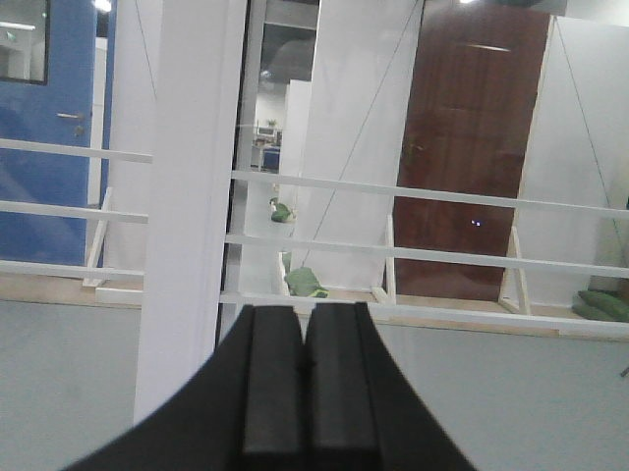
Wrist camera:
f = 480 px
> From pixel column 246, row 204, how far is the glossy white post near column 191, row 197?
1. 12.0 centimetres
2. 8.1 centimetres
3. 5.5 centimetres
3
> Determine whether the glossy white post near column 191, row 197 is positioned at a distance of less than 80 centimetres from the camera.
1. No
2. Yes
2
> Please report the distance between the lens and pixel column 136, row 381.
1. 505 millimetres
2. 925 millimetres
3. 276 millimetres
1
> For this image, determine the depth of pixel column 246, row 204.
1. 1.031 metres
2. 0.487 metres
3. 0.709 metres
2
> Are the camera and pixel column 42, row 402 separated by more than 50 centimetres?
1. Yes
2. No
1
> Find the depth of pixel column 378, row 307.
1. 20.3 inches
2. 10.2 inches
1
